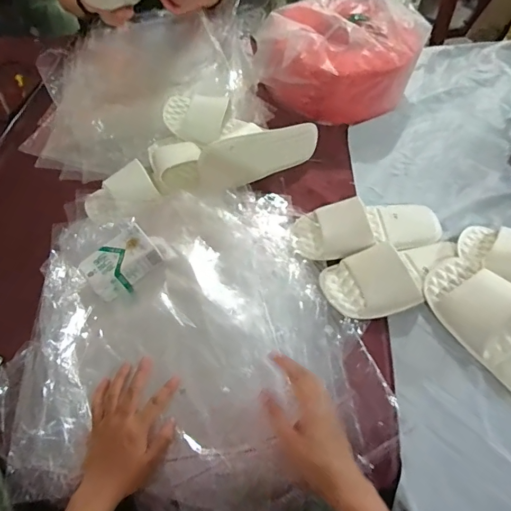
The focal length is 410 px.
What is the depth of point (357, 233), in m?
0.612
